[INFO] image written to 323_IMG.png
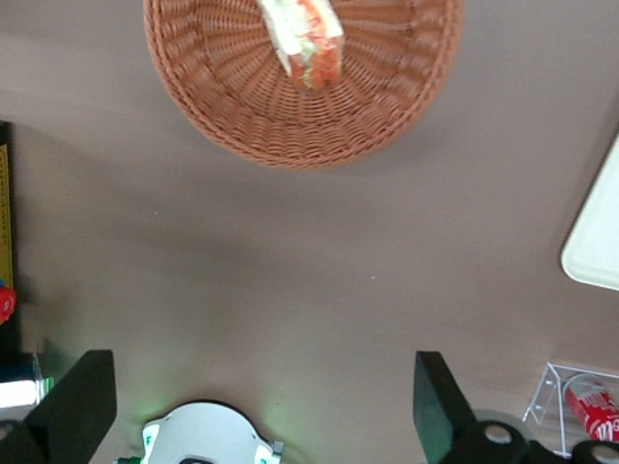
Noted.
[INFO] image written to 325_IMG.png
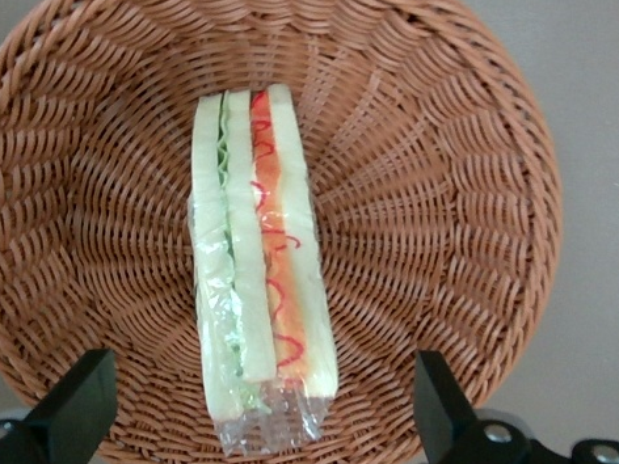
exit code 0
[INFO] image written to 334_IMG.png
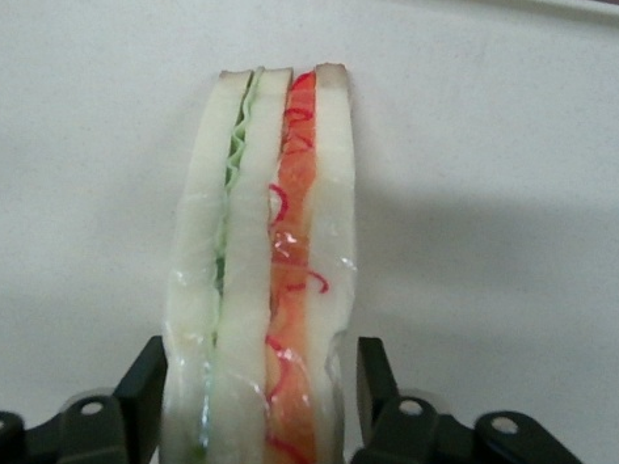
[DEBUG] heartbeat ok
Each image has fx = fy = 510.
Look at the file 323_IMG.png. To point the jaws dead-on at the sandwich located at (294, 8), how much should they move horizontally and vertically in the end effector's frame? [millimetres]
Right 4 millimetres; up 162 millimetres.
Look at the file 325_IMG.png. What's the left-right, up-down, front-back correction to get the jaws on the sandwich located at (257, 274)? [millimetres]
Left 7 millimetres; up 16 millimetres; forward 37 millimetres.
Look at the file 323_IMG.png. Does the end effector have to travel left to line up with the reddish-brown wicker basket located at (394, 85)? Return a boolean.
False
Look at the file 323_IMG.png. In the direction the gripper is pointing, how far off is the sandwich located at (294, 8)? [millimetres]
285 millimetres.
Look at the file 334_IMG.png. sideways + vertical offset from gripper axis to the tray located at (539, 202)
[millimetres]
Right 101 millimetres; up 44 millimetres.
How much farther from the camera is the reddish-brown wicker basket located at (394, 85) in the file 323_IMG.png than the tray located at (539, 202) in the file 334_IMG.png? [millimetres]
329 millimetres.
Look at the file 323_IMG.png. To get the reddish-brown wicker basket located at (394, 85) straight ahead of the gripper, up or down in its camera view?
Up.
